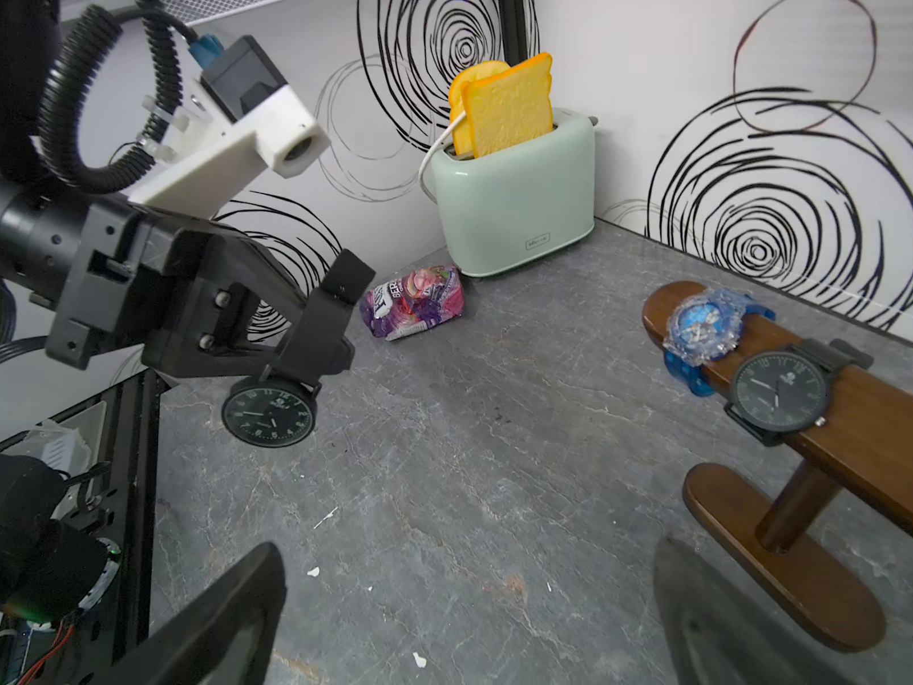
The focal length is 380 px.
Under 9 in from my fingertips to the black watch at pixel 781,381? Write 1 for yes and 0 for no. 1
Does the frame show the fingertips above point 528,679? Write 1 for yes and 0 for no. 1
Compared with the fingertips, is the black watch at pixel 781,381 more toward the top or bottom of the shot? top
